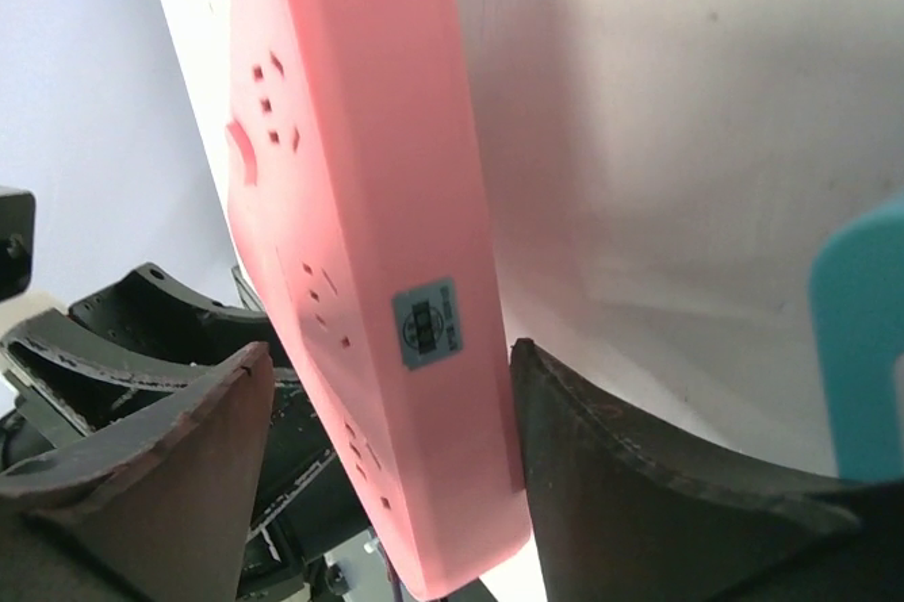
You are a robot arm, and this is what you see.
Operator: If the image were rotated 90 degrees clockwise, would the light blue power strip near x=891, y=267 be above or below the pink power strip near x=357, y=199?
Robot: below
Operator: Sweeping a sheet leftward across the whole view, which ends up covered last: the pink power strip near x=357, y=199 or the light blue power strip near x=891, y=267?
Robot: the pink power strip
